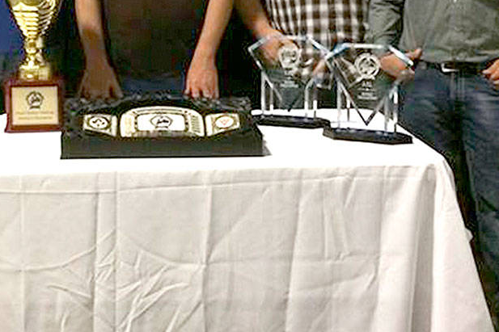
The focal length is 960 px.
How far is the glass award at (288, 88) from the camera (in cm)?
227.0
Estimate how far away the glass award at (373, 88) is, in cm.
208.8
